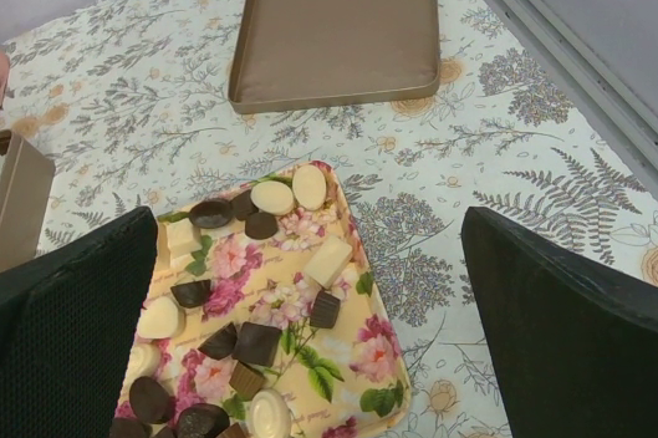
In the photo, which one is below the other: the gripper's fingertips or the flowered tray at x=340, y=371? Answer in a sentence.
The flowered tray at x=340, y=371 appears below the gripper's fingertips in the photo.
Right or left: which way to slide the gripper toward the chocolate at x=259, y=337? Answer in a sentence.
I'd say left.
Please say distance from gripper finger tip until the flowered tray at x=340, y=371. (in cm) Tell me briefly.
About 25.4 centimeters straight-line.
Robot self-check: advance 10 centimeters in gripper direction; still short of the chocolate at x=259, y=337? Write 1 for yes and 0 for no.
0
